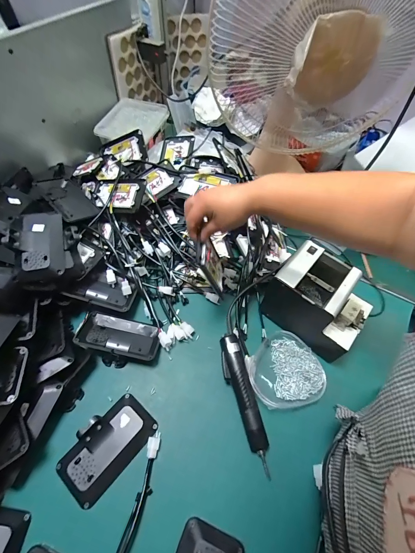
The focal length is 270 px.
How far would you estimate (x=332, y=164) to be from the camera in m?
0.891

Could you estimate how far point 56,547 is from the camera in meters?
0.399

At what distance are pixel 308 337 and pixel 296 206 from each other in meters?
0.308

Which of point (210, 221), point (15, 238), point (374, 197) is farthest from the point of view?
point (15, 238)

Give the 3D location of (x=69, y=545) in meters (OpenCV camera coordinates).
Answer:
(-0.206, 0.402, 0.405)

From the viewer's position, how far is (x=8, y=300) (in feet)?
1.536

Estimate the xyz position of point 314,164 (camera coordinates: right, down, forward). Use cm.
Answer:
(34.5, -36.3, 87.5)

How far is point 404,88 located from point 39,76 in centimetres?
112.1

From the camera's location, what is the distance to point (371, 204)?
0.337 m

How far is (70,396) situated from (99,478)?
0.144 meters

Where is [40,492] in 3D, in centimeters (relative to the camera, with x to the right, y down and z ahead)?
(-27.5, 35.6, 44.6)

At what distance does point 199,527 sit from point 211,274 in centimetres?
39.1

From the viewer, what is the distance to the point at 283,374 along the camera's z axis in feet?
1.768

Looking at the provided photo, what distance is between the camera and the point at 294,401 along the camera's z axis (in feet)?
1.675

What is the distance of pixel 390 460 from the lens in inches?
9.53

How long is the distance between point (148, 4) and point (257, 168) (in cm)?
56.9

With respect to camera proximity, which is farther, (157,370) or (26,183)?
(26,183)

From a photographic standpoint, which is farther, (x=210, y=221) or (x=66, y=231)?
(x=66, y=231)

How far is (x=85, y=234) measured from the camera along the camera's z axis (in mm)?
642

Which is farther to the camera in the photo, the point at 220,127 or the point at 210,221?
the point at 220,127

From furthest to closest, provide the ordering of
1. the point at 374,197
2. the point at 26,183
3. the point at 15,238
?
the point at 26,183 > the point at 15,238 > the point at 374,197

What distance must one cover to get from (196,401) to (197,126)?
0.762 meters

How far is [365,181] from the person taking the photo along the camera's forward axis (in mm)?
341
